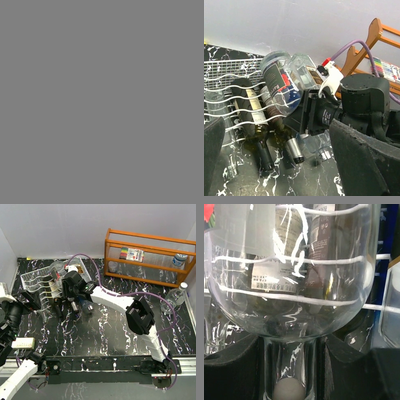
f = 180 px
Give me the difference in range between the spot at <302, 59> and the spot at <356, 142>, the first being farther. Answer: approx. 45.9 cm
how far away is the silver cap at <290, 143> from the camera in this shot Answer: approx. 50.5 cm
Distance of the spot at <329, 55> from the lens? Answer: approx. 84.2 cm
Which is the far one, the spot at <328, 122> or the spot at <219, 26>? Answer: the spot at <219, 26>
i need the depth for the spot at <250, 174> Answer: approx. 45.8 cm
